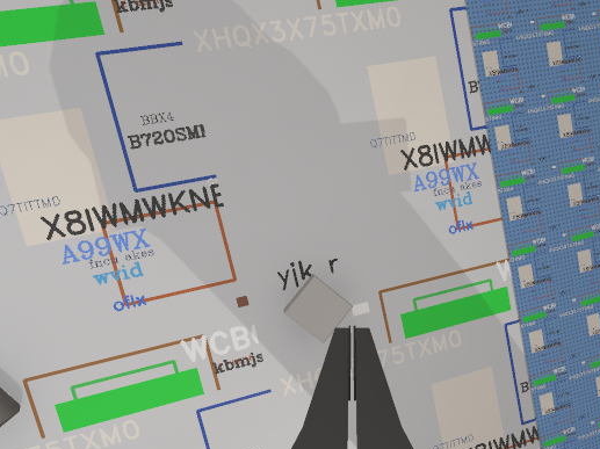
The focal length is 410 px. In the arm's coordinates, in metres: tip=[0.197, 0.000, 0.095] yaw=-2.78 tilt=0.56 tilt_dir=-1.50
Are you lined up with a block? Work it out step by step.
Block: at (317, 308)
Where the gripper would land: (333, 314)
Offset right in the image ≈ -0.007 m
Offset up in the image ≈ 0.003 m
Image right, in the arm's axes = (cos(yaw), sin(yaw)) = (cos(-2.78), sin(-2.78)) = (-0.935, -0.354)
Image up, in the arm's axes = (-sin(yaw), cos(yaw)) = (0.354, -0.935)
Move = offset right × image right + offset up × image up = -0.007 × (-0.935, -0.354) + 0.003 × (0.354, -0.935) = (0.008, 0.000) m
Target = tip + move = (0.197, 0.000) + (0.008, 0.000) = (0.205, 0.000) m
Distance to move = √(0.008² + 0.000²) = 0.008 m
Lined up (within 0.02 m)? 0.008 < 0.02, so yes
